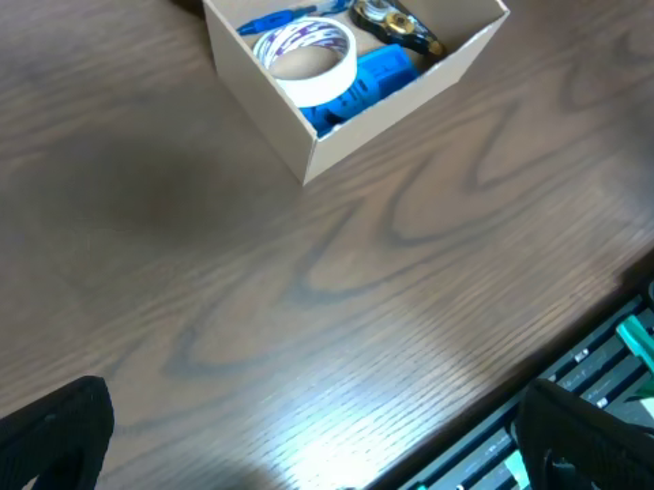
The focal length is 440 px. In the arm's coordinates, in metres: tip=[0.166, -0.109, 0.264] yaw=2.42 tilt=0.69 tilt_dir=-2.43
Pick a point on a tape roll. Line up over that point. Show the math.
Tape roll: at (305, 59)
Spot straight below the gripper: (273, 361)
Offset right in the picture ≈ 0.022 m
Offset up in the picture ≈ 0.276 m
Picture right, in the arm's axes = (cos(yaw), sin(yaw)) = (cos(2.42), sin(2.42)) = (-0.751, 0.661)
Picture up, in the arm's axes = (-sin(yaw), cos(yaw)) = (-0.661, -0.751)
Move = offset right * picture right + offset up * picture up = 0.022 * (-0.751, 0.661) + 0.276 * (-0.661, -0.751) = (-0.199, -0.193) m
Goal = tip + move = (0.166, -0.109) + (-0.199, -0.193) = (-0.033, -0.302) m
Length of the move = sqrt((-0.199)^2 + (-0.193)^2) = 0.277 m
Lined up before the move (within 0.02 m)? 0.277 >= 0.02, so no
